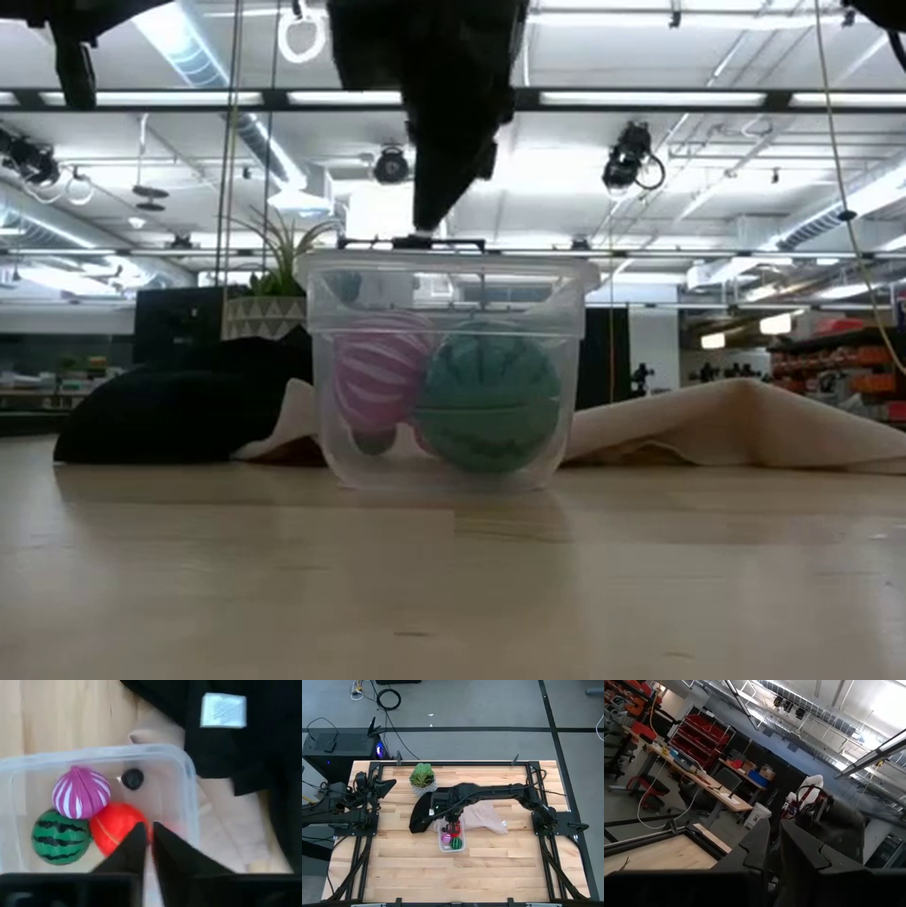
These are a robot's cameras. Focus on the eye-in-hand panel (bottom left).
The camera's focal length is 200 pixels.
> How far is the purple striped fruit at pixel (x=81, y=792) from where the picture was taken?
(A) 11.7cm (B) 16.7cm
B
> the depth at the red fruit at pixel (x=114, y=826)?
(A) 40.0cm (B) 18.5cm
B
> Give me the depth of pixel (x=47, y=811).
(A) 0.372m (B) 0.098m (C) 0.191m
C
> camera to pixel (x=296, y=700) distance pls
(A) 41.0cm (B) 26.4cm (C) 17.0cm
C
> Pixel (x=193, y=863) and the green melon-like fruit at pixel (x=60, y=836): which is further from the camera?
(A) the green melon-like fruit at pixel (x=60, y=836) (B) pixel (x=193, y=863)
A
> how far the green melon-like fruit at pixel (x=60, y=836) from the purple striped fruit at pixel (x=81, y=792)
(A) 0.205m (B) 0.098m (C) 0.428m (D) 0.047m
D
